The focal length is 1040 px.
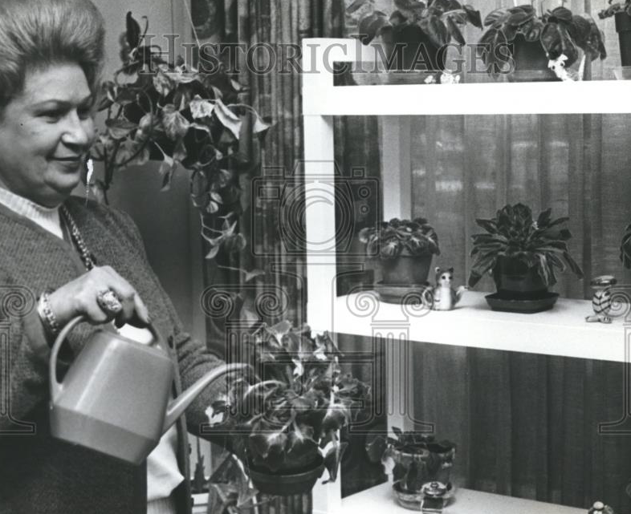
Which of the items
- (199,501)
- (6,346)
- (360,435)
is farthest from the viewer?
(360,435)

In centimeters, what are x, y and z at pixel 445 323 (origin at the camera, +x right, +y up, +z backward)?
(26, -13, -209)

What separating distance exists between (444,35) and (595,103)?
1.14 ft

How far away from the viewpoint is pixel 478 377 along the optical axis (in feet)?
7.80

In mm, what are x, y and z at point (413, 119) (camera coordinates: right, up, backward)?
(223, 314, -2368)

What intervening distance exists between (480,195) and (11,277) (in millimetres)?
1091

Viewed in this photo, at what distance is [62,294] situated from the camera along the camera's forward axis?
1648mm

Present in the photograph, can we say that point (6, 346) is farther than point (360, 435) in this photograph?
No

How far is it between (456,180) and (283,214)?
15.6 inches

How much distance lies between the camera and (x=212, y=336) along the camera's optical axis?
7.46 ft

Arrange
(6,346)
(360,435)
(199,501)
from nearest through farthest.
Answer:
(6,346) < (199,501) < (360,435)

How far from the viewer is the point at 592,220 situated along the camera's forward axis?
2.22 metres

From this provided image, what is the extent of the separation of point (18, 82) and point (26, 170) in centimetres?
14

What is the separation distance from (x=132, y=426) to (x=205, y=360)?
386 millimetres

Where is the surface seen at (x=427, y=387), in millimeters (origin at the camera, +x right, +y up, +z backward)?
(260, -304, -2423)

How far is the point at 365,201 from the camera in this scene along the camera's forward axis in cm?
243

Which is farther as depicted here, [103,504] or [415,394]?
[415,394]

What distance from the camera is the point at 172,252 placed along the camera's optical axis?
2.18 meters

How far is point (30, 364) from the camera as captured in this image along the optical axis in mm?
1626

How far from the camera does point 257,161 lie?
2230 mm

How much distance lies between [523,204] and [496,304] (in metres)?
0.22

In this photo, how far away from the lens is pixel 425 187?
236 cm

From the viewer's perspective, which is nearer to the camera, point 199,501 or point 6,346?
point 6,346
